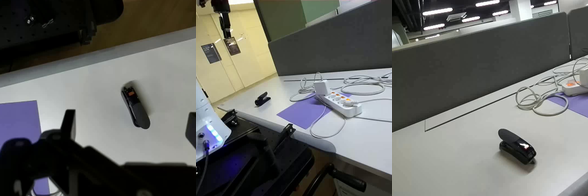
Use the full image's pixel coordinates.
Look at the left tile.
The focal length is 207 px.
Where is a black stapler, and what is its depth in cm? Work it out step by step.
Location: (138, 109)
Endpoints: (125, 83), (145, 128)
Apparent size = √((145 − 125)² + (128 − 83)²) = 49 px
Actual size ≈ 14.3 cm
Distance from the camera = focal length × actual size ÷ apparent size = 207 × 14.3 ÷ 49 = 60.4 cm
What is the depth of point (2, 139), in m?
0.594
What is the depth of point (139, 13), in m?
1.491
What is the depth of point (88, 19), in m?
0.576
